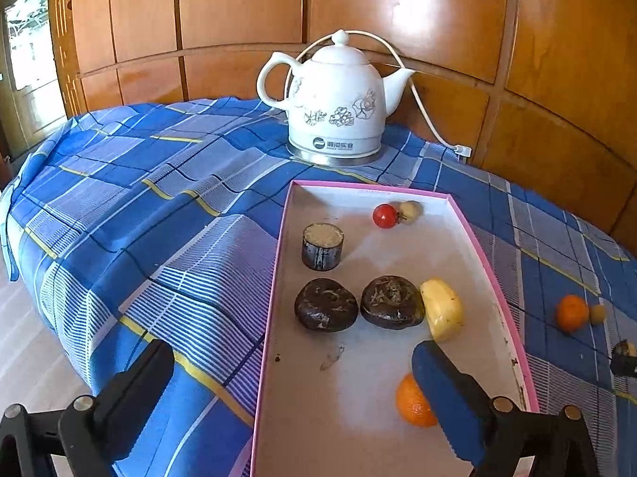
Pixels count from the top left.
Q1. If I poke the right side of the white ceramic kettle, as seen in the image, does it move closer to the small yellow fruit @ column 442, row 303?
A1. no

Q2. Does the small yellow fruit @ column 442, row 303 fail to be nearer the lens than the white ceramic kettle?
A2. no

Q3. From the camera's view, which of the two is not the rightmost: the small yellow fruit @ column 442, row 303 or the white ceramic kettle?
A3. the white ceramic kettle

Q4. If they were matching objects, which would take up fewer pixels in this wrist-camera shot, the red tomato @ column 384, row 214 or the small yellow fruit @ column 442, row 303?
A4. the red tomato

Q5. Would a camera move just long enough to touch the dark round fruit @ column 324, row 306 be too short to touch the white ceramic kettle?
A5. yes

